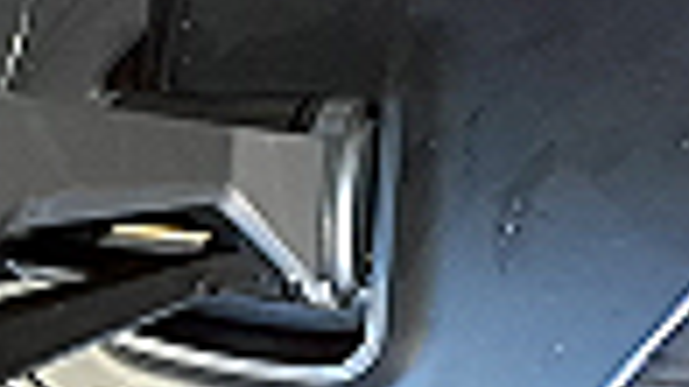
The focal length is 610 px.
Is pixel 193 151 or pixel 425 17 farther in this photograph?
pixel 425 17

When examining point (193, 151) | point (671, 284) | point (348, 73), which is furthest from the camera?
point (348, 73)

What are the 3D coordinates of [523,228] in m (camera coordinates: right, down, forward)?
(0.106, 0.021, 0.385)

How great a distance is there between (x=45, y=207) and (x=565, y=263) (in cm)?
31.1

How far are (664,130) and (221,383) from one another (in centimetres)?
31.6

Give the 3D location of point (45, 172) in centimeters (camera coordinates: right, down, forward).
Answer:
(-7.3, -0.5, 14.3)

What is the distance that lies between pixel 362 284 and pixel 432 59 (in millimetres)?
152

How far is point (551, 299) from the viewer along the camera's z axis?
1.243 feet

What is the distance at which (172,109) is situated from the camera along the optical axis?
0.36 m

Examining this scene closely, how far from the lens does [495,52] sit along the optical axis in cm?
39.7

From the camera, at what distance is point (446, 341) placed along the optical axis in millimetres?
390

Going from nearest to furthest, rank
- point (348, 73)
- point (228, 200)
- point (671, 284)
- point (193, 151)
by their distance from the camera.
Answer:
point (193, 151) < point (228, 200) < point (671, 284) < point (348, 73)

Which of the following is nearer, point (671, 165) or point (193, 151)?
point (193, 151)

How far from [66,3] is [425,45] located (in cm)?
28.9

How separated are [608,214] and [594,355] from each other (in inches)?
3.21

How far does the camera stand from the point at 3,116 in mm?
129

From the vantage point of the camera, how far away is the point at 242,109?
351 millimetres

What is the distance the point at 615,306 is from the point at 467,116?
13.9 centimetres

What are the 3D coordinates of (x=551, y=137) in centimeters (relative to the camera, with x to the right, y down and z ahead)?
(12.2, -3.3, 38.6)

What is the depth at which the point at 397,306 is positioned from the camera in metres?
0.40

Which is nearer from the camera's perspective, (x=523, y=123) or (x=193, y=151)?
(x=193, y=151)

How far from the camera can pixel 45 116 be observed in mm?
142

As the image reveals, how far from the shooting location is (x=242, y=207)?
258 millimetres
